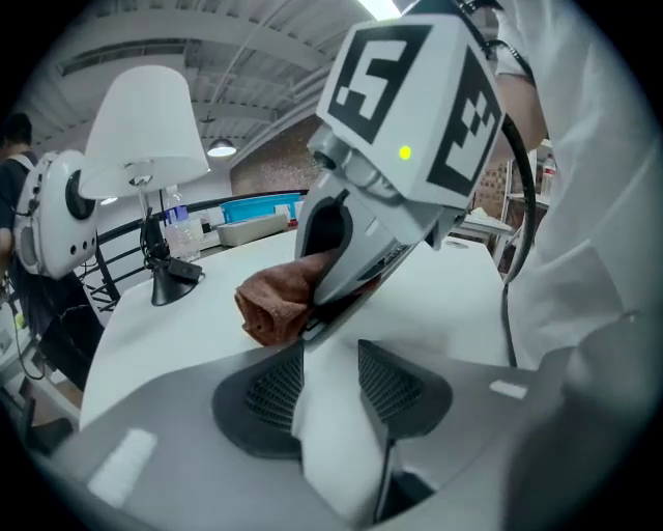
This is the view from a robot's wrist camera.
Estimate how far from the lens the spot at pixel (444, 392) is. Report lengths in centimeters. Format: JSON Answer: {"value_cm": 3.6}
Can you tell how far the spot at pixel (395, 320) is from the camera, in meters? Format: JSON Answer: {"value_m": 0.153}
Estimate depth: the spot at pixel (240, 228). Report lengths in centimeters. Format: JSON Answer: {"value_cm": 43.5}
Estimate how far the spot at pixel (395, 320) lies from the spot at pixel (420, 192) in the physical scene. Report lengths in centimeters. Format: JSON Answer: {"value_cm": 13.4}
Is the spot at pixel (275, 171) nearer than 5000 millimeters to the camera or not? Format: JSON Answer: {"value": true}
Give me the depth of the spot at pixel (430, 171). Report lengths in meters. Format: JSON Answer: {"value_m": 0.054}
